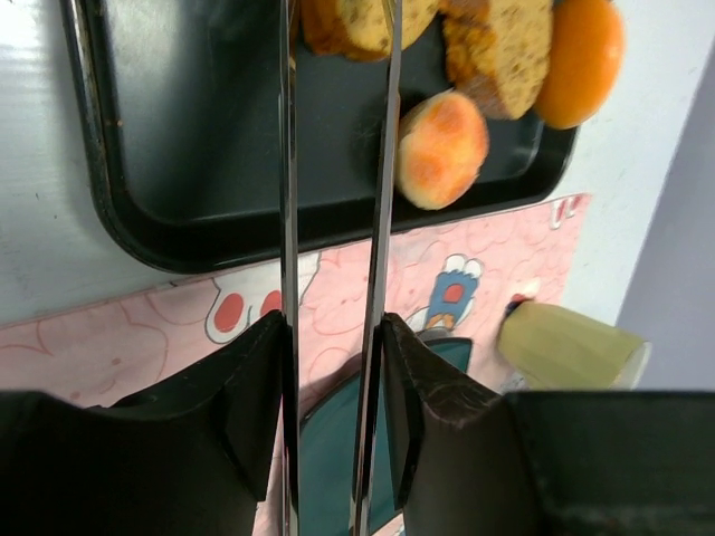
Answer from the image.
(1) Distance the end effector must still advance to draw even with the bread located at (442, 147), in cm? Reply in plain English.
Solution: The fingertips would draw even with the bread located at (442, 147) after a forward move of 12.0cm.
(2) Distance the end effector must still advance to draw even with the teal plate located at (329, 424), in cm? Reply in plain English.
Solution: The fingertips would draw even with the teal plate located at (329, 424) after a forward move of 1.9cm.
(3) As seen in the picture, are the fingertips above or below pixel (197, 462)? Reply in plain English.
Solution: In the picture, the fingertips are above pixel (197, 462).
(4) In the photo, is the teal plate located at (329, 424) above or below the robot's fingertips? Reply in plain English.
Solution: In the photo, the teal plate located at (329, 424) is below the robot's fingertips.
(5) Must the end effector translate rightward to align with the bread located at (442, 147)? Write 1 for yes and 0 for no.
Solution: 1
